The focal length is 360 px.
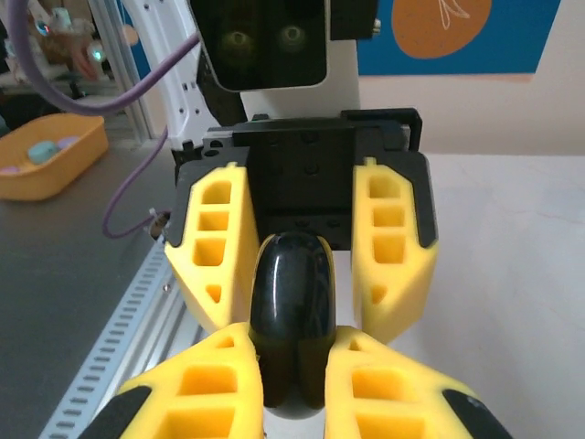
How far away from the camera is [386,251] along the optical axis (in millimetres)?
116

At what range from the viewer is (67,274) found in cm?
48.5

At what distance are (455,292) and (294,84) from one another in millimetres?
386

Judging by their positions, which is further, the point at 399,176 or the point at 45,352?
the point at 45,352

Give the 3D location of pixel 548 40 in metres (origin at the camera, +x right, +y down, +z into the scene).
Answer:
(0.446, -0.309, 0.615)

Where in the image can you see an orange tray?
(46, 155)

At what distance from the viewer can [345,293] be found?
17.14 inches

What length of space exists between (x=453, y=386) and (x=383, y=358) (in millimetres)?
14

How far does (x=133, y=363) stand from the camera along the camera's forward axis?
0.377 meters

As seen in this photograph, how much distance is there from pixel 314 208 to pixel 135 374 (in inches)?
12.14

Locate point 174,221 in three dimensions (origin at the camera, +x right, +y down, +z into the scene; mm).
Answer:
(-41, 1, 125)

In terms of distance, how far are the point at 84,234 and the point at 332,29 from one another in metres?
0.550

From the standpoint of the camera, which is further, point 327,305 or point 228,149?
point 228,149

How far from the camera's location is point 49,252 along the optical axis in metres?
0.522

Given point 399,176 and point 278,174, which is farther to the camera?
point 278,174

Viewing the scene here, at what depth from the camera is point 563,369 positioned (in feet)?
1.135

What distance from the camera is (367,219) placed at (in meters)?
0.117

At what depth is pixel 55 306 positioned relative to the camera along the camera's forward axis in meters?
0.442
